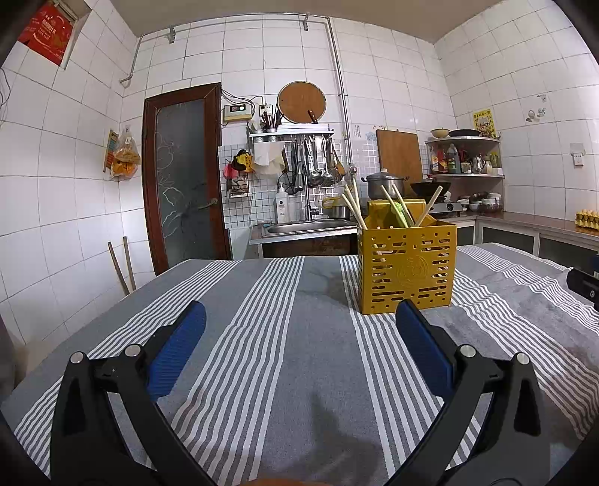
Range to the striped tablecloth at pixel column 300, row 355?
0.24 metres.
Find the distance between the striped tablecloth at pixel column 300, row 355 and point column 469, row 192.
2.38 metres.
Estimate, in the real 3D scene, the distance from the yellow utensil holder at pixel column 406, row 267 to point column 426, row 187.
1.35 metres.
